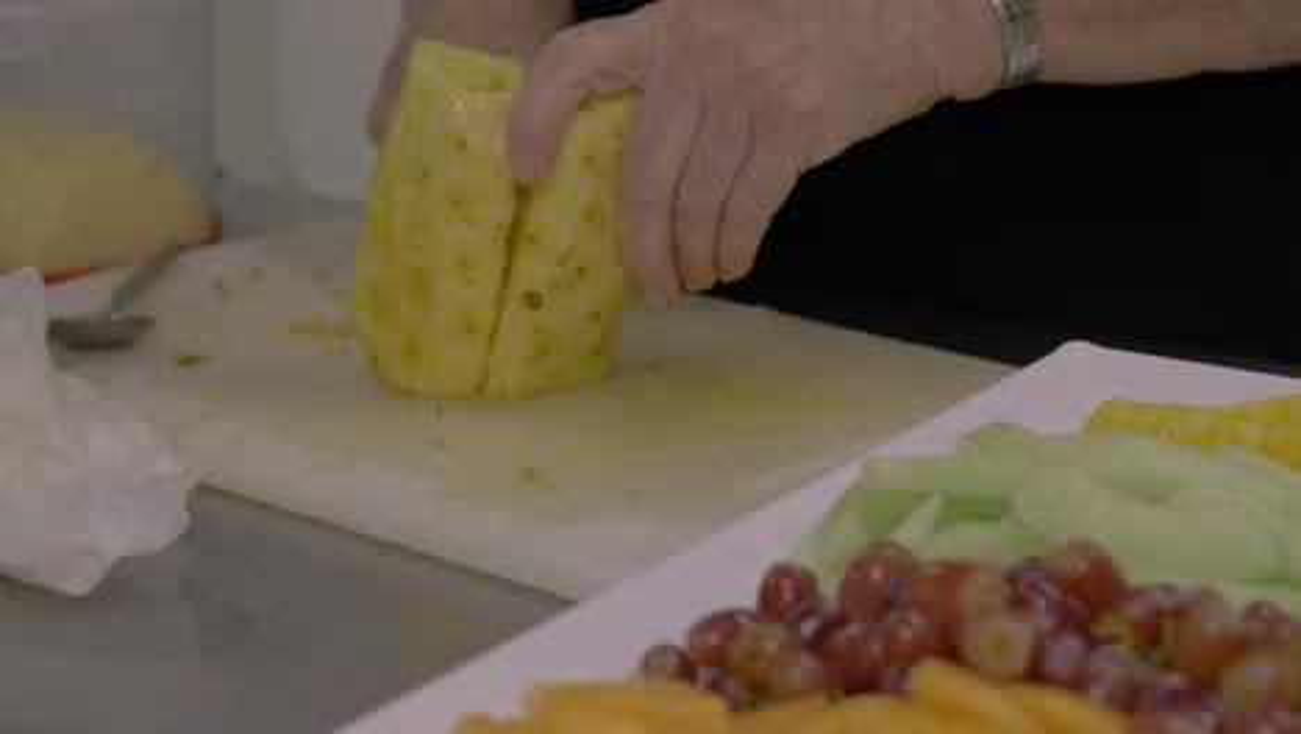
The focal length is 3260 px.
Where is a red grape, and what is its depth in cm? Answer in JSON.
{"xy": [954, 590], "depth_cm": 82.9}
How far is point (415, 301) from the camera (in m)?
1.18
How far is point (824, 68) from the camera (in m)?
1.18
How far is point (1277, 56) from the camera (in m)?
1.24
